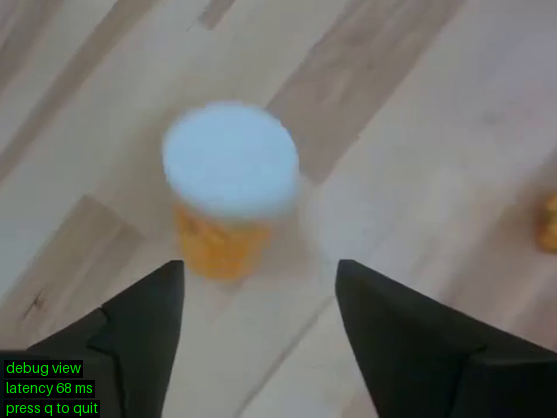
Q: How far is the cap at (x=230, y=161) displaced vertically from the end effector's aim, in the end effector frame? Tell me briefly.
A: About 27 mm up.
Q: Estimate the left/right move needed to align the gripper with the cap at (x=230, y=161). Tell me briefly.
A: 9 mm left, approximately.
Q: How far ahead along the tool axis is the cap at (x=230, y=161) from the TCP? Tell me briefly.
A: 26 mm along the approach axis.
